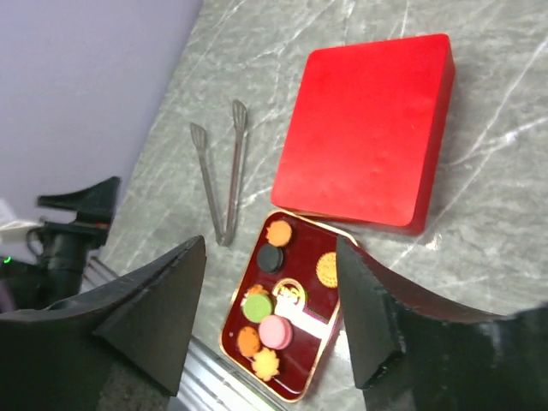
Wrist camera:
fingers to the red lid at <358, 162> forward along the gripper's pointing direction ... 0.228 m.
gripper tip distance to the pink cookie ... 0.370 m.
the red lid offset left or right of the gripper ... Right 0.101 m.
the tray at <301, 300> left or right of hand ... Right.
depth at the tray at <301, 300> ... 0.486 m.
